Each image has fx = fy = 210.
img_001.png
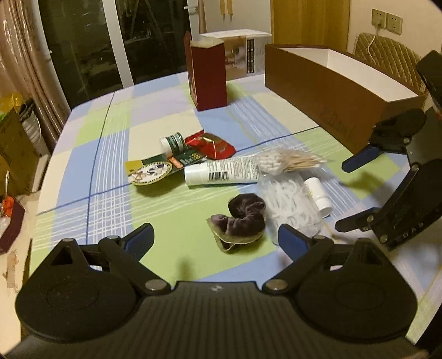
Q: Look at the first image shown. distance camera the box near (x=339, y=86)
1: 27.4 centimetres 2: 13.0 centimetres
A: 1
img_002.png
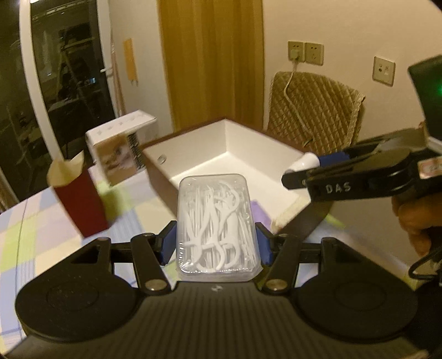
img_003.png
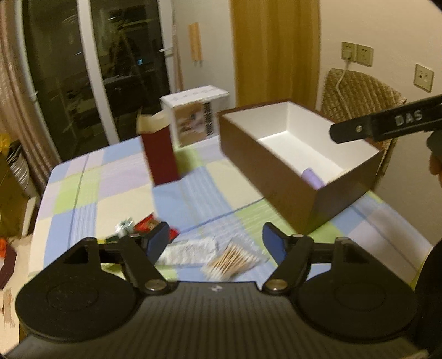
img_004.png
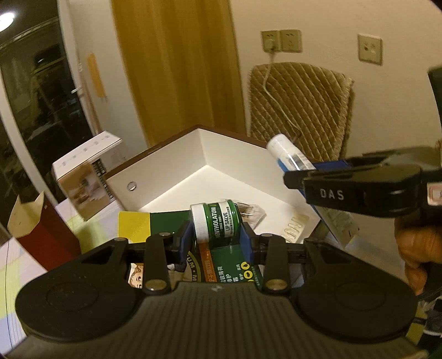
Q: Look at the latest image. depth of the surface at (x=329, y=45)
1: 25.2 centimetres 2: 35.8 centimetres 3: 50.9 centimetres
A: 3
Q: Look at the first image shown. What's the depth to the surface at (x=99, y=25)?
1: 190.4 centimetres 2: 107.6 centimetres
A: 2
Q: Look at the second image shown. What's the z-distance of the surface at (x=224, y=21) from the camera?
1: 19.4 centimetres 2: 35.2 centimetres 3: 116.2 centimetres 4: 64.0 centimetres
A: 4
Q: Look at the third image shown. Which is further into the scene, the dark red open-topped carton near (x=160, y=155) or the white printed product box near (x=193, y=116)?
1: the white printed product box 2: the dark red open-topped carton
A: 1
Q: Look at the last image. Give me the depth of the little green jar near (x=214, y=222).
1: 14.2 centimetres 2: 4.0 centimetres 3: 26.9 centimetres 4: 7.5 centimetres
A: 1
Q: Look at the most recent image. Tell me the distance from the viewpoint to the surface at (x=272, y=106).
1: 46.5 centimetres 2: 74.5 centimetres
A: 2
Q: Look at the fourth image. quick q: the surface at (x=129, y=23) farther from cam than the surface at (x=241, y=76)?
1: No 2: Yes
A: 1
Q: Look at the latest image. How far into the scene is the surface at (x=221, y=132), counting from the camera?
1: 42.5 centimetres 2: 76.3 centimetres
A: 1
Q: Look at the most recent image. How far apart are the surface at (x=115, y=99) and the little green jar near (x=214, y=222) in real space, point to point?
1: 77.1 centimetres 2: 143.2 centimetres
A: 1
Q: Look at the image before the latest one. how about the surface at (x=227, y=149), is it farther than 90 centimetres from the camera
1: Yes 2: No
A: 2
